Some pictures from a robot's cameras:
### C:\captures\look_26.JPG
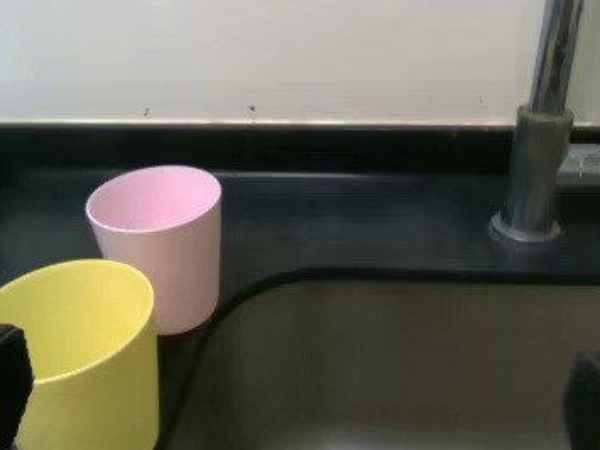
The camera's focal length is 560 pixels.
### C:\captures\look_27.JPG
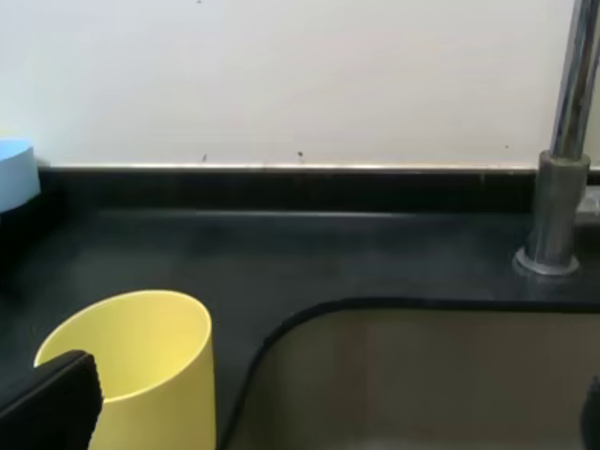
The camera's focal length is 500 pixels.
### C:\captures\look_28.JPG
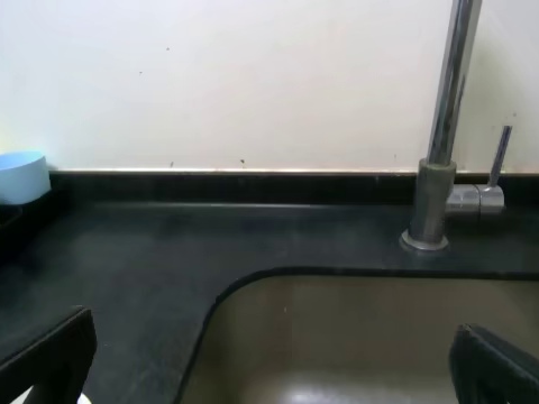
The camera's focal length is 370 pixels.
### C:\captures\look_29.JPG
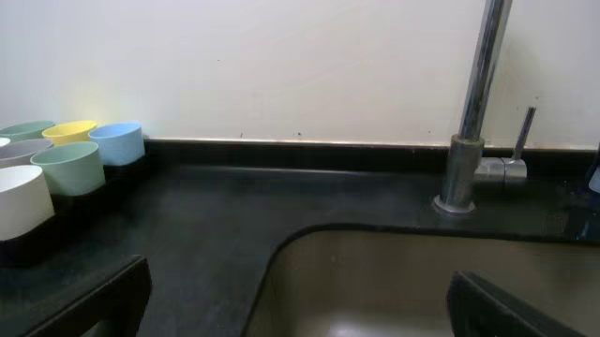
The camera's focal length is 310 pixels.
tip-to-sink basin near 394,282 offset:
right by 11.6 cm, down by 23.2 cm, forward by 20.2 cm
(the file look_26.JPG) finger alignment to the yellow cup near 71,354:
left by 11.0 cm, down by 12.8 cm
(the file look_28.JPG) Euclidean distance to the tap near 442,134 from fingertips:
32.8 cm
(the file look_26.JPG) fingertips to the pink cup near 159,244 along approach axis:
16.8 cm
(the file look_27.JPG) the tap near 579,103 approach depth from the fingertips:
28.1 cm
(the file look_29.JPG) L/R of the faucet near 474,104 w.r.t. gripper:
right
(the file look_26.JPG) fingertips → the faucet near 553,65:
32.8 cm
